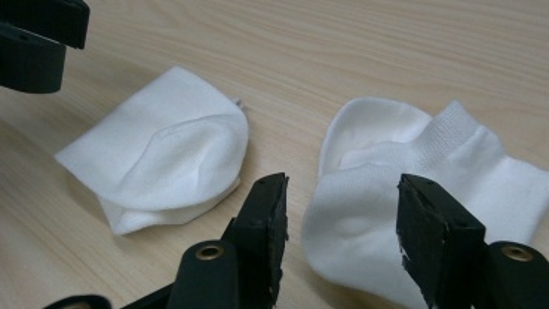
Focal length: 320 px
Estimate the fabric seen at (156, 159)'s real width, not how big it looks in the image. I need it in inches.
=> roughly 3.2 inches
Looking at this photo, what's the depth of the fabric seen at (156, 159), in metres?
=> It's about 0.155 metres away.
